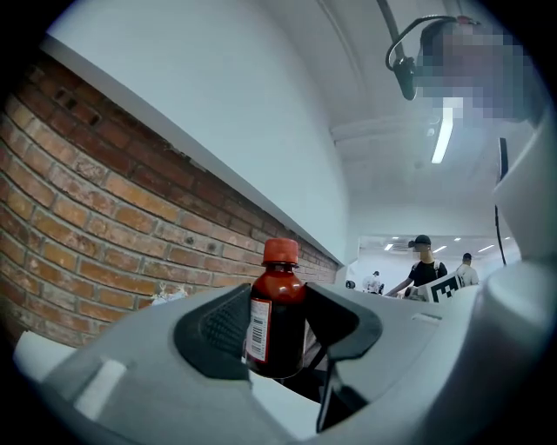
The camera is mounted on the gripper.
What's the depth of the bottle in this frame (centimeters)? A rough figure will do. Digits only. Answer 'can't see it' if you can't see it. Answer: 9
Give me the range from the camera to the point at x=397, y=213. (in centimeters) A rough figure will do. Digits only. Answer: 219
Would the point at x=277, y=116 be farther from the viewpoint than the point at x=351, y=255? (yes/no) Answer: no
